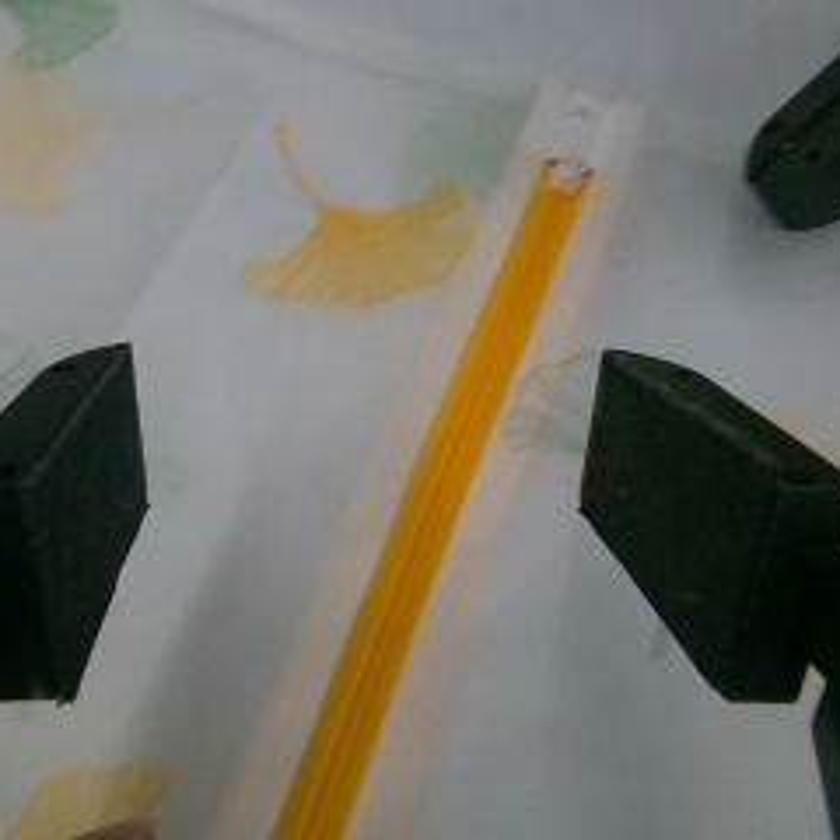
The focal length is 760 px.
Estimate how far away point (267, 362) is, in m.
0.16
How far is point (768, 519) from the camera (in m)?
0.07
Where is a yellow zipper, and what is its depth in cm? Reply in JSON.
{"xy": [369, 670], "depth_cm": 13.1}
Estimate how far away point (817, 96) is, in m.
0.17
